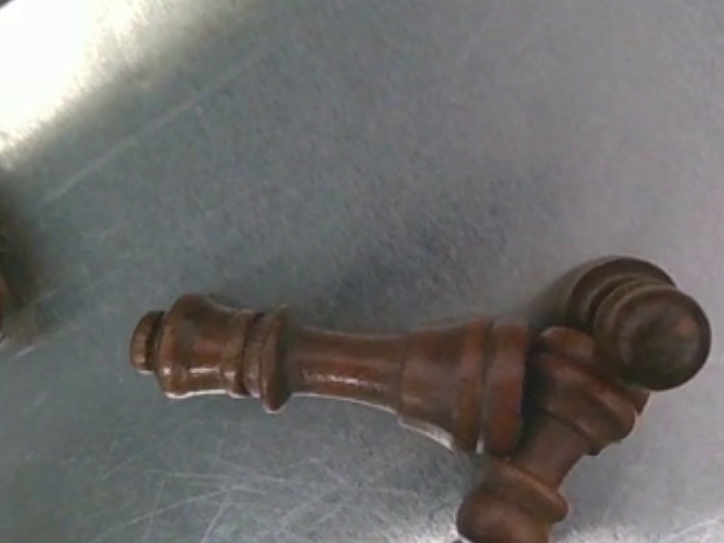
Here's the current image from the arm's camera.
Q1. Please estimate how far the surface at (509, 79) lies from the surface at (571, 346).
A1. 37 mm

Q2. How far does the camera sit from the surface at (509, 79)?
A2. 109 mm

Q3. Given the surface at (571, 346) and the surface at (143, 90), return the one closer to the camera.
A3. the surface at (571, 346)

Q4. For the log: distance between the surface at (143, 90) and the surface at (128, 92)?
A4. 2 mm

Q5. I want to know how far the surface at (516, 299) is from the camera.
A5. 109 mm

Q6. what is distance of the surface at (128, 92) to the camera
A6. 115 mm

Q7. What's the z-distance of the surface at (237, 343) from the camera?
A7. 102 mm

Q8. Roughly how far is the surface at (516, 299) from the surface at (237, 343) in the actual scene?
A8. 36 mm

